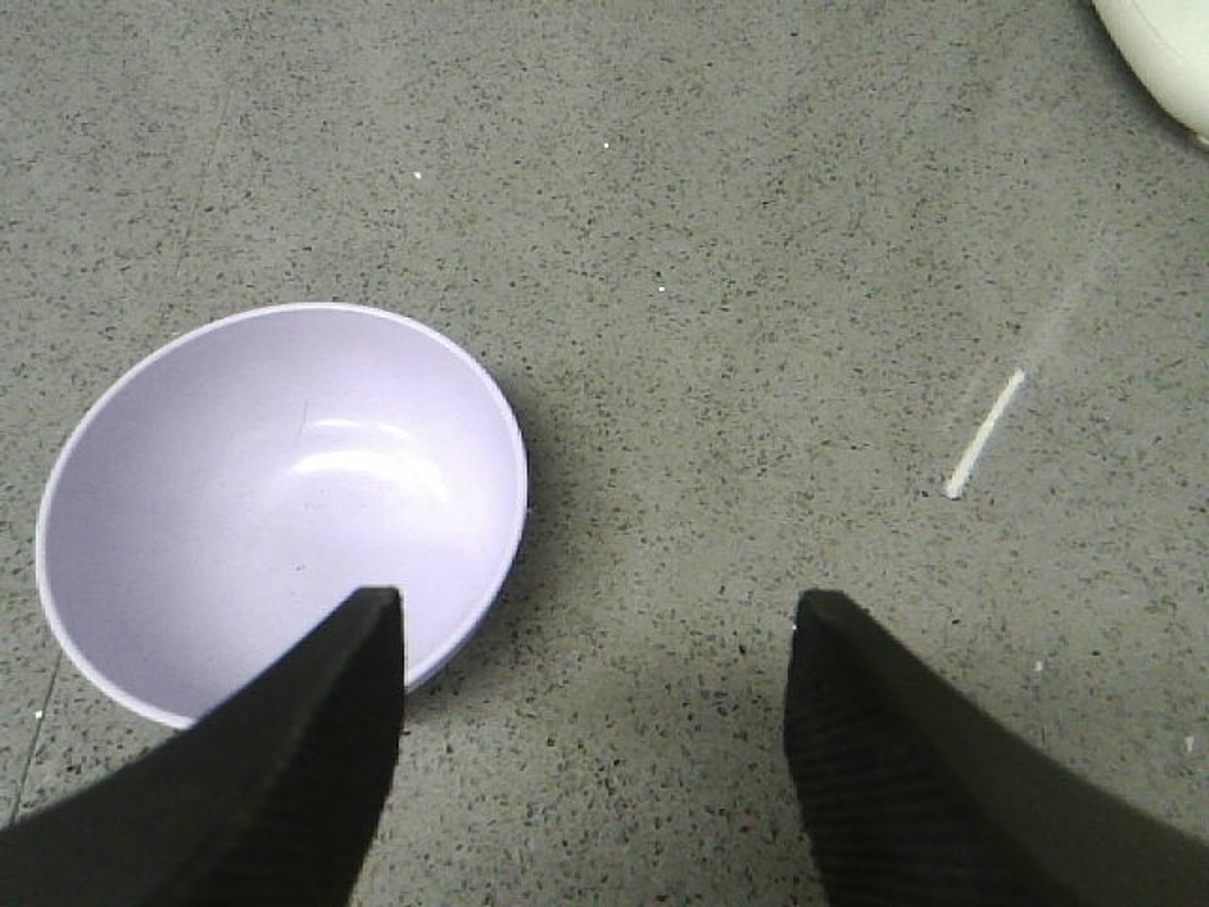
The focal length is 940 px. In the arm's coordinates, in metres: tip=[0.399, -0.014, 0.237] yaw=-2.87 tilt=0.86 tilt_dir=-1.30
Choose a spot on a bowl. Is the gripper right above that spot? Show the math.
Bowl: at (299, 454)
Spot straight below the gripper: (586, 813)
Offset right in the image ≈ -0.099 m
Offset up in the image ≈ 0.112 m
Image right, in the arm's axes = (cos(yaw), sin(yaw)) = (cos(-2.87), sin(-2.87)) = (-0.963, -0.268)
Image up, in the arm's axes = (-sin(yaw), cos(yaw)) = (0.268, -0.963)
Move = offset right * image right + offset up * image up = -0.099 * (-0.963, -0.268) + 0.112 * (0.268, -0.963) = (0.125, -0.081) m
New position = tip + move = (0.399, -0.014) + (0.125, -0.081) = (0.524, -0.095) m
Distance to move = sqrt(0.125^2 + (-0.081)^2) = 0.149 m
Lined up (within 0.02 m)? 0.149 >= 0.02, so no
